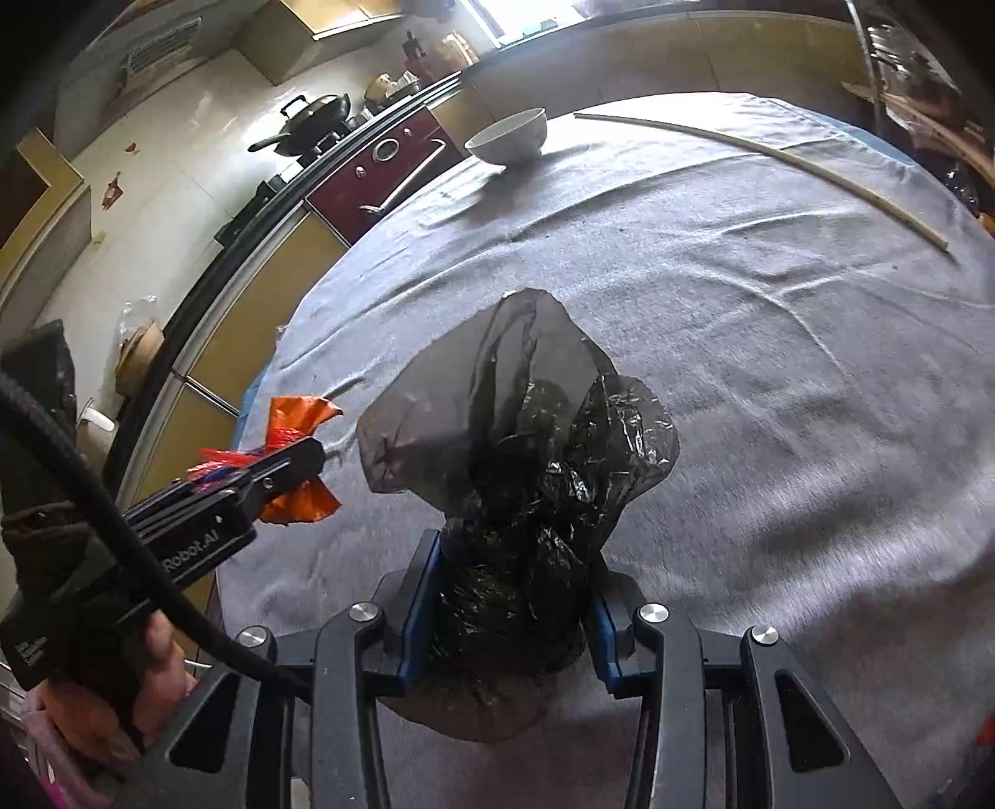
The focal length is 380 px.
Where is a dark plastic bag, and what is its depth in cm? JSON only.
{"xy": [513, 425], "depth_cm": 8.7}
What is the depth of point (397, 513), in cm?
21.3
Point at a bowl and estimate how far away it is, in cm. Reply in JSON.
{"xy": [513, 141], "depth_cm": 35.6}
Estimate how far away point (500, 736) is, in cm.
9.1
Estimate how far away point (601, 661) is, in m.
0.072
